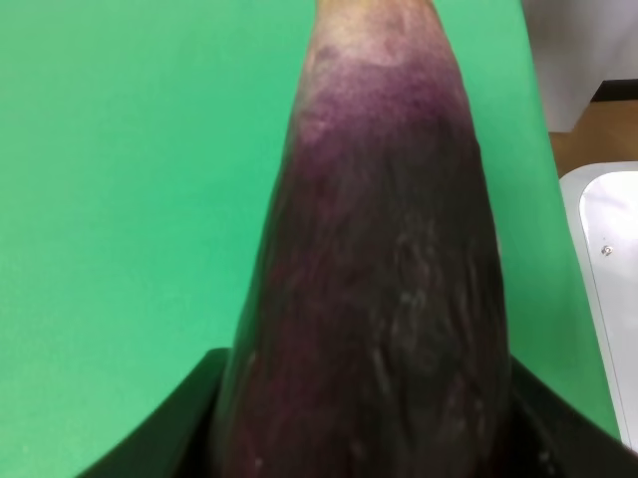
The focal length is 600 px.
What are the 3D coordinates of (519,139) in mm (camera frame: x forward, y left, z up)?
(373, -123, 59)

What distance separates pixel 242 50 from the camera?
400 millimetres

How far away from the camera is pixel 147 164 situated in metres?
0.37

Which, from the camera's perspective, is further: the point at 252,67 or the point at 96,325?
the point at 252,67

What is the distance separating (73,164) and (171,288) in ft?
0.34

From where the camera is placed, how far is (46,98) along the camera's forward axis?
1.279ft

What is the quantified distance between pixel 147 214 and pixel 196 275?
50mm

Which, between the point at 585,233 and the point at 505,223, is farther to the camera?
the point at 585,233

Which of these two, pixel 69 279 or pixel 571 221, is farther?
pixel 571 221

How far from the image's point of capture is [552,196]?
1.177ft

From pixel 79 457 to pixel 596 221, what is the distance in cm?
38.1

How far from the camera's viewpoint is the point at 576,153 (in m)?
0.76

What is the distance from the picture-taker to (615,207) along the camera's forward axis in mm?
461

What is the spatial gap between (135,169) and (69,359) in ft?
0.38

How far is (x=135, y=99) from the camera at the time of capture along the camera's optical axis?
38.8 centimetres

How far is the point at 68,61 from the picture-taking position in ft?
1.31

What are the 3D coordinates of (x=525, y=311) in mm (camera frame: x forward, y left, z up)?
(333, -114, -41)

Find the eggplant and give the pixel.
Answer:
(384, 259)
